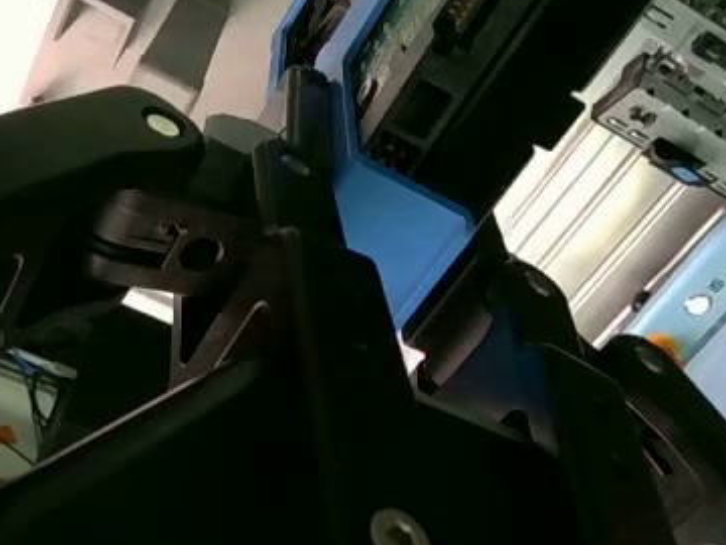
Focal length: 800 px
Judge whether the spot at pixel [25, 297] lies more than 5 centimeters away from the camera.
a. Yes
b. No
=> a.
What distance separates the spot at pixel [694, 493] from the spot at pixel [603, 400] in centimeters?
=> 2.0 centimeters
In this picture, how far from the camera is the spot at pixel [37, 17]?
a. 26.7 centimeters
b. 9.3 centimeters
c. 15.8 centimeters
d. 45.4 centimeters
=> d.
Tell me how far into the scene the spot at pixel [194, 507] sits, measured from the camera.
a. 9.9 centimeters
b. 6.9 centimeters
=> b.
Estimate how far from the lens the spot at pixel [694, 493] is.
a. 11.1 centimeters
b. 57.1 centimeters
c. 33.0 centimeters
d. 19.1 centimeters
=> a.
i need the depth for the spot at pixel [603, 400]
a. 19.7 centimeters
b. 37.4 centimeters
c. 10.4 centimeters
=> c.
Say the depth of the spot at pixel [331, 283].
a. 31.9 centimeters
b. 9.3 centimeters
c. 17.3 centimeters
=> b.
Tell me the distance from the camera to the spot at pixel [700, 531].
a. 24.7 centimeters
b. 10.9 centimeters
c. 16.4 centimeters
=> b.
